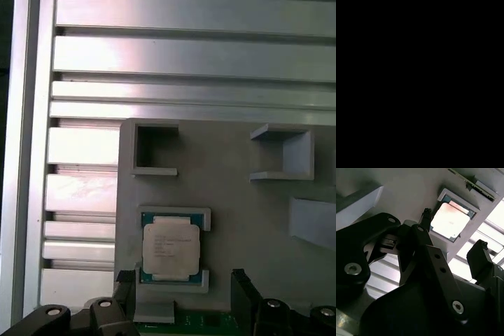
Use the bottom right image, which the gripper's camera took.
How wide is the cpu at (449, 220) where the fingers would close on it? 1.7 inches
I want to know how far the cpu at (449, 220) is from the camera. 8.0 inches
